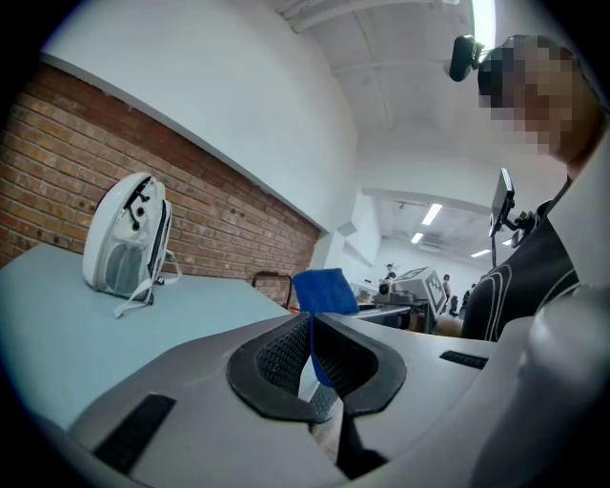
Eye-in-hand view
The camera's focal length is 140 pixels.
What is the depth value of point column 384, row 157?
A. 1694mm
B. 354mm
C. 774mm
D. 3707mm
A
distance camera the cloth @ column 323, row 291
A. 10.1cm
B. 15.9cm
B
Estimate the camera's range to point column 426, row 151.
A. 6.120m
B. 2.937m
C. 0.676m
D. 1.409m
D
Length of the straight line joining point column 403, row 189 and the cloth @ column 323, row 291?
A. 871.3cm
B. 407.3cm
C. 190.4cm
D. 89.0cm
C
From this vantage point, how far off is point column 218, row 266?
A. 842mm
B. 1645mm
A
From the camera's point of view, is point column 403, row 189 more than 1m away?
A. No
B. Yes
B
